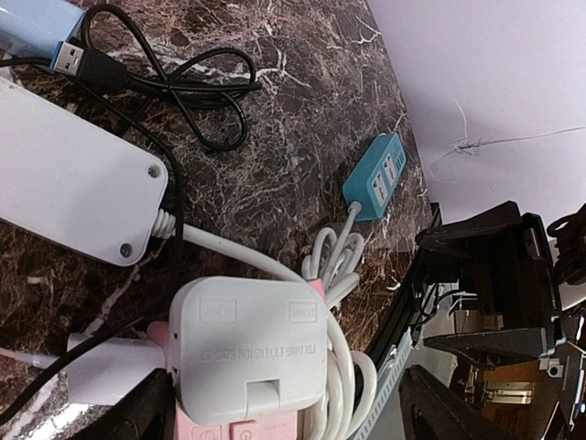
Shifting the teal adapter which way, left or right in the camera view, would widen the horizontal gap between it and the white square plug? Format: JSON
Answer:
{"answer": "right"}
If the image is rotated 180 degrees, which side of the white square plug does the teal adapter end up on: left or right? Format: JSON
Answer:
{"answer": "left"}
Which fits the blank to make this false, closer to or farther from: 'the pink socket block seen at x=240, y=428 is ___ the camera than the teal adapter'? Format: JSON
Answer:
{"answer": "farther from"}
